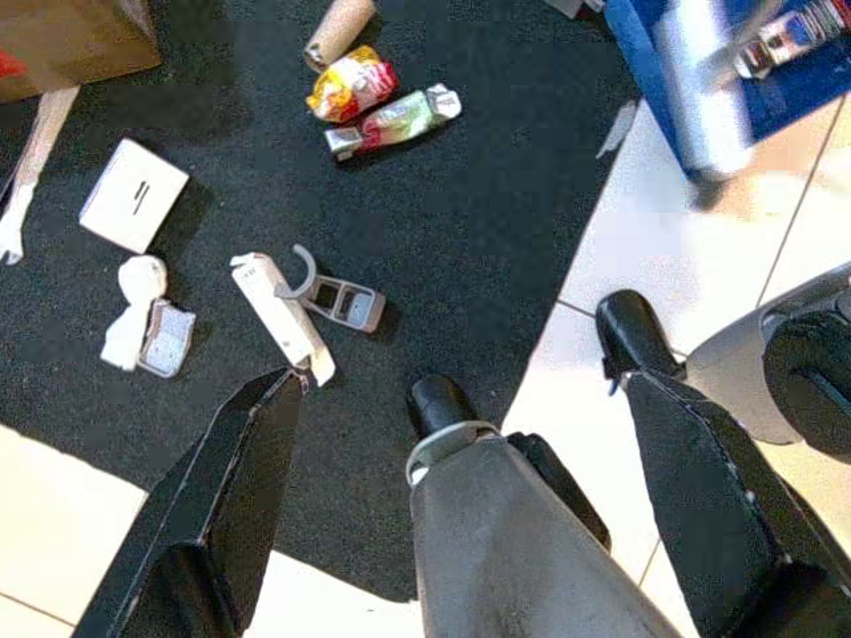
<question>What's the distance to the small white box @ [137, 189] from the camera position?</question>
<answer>About 57.7 centimetres</answer>
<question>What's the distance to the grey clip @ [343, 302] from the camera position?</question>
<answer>About 61.3 centimetres</answer>
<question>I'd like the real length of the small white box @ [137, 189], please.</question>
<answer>About 10.5 centimetres</answer>
